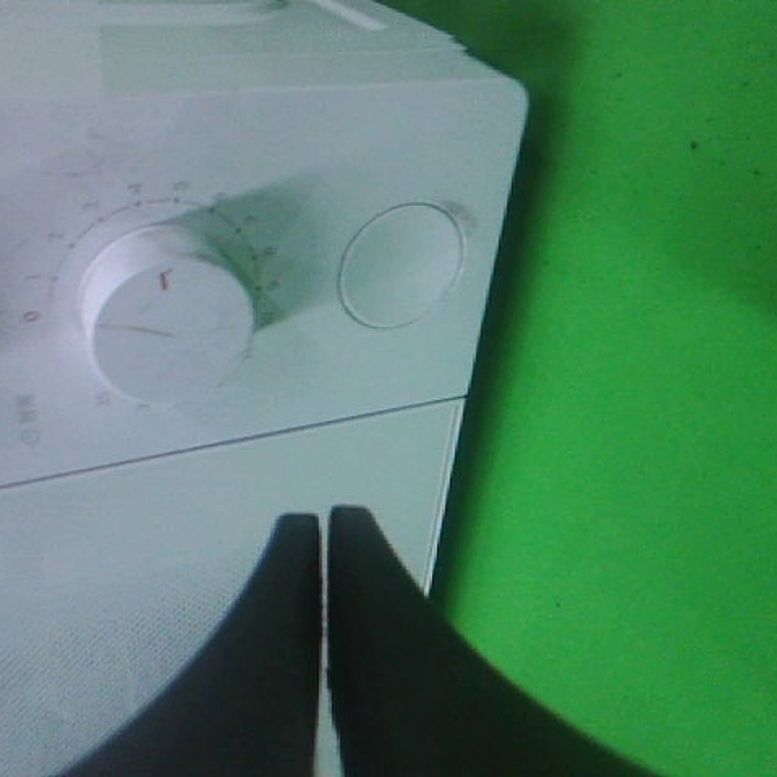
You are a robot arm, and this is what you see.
Q: To slide the timer dial at [169, 313] away from the centre of the photo, which side of it should I push, left or right?
A: Right
Q: To shove the timer dial at [169, 313] toward the middle of the image, which side of it do you press on, right or left?
A: Left
